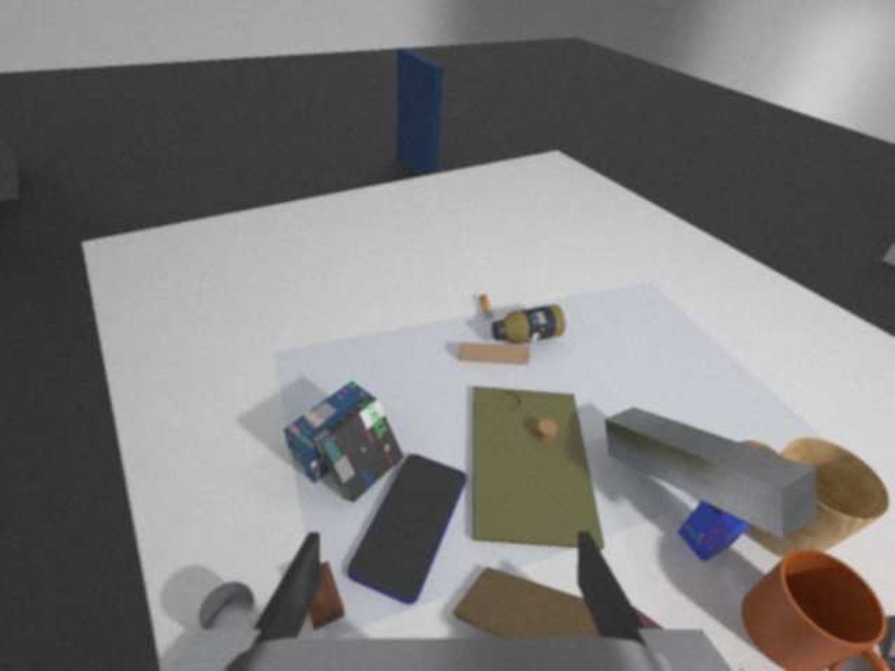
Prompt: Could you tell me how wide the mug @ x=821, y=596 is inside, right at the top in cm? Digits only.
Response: 7.5

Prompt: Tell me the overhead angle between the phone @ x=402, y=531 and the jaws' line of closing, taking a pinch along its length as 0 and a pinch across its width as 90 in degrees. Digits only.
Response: 69

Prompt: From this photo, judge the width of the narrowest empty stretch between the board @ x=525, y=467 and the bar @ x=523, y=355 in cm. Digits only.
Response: 5.5

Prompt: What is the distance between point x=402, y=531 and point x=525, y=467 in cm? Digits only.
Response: 16.1

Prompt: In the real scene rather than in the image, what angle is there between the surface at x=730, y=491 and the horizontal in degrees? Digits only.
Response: 90

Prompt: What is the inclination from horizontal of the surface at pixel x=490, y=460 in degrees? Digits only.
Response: 0

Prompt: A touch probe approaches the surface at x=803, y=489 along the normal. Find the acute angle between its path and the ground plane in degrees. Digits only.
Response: 32

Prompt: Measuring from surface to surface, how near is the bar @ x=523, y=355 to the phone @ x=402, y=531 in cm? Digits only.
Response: 17.5

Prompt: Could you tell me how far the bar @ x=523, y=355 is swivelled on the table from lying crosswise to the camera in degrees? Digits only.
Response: 1

